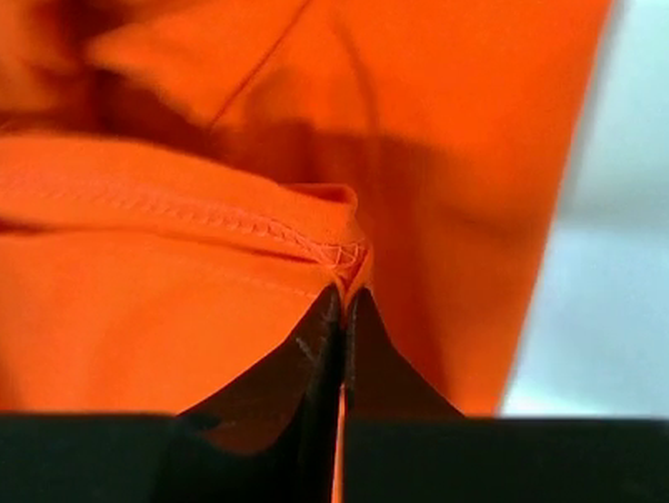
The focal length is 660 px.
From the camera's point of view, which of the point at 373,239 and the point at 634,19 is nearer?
the point at 634,19

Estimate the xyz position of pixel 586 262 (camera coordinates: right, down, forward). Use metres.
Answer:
(0.062, 0.003, 0.157)

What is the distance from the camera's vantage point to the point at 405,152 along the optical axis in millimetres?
154

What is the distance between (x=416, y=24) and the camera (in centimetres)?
14.0

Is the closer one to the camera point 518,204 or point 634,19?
point 634,19

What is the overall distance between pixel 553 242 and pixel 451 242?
2.5 centimetres

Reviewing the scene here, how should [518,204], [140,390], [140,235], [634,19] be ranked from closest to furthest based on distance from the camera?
[634,19] → [518,204] → [140,235] → [140,390]

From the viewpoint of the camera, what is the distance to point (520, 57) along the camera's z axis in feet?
0.45

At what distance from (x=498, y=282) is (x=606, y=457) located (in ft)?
0.44

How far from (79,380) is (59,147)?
0.10 m

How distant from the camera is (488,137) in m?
0.15

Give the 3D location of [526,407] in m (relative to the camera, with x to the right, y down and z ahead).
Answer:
(0.054, 0.044, 0.184)

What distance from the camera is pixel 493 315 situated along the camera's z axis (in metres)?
0.17

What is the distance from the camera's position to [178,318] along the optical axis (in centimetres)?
20.0

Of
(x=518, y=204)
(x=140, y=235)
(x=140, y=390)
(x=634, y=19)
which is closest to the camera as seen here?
(x=634, y=19)

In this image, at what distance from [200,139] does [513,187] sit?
0.08 meters

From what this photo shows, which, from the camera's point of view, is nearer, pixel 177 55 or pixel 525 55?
pixel 525 55

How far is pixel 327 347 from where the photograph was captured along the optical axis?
0.350ft

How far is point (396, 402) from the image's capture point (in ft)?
0.28

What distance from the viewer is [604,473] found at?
1.25 inches

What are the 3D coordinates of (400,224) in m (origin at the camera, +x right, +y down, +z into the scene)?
(0.016, -0.007, 0.162)

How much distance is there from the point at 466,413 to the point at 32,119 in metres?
0.14
